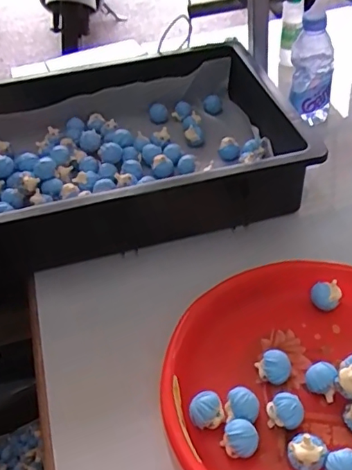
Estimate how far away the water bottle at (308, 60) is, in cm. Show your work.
Edge pixels: (315, 8), (310, 125)
True size ≈ 15.9 cm
Apparent size = √((315 - 310)² + (125 - 8)²) = 117 px
Focal length ≈ 520 px
Depth = focal length × true size / apparent size = 520 × 15.9 / 117 = 70.7 cm
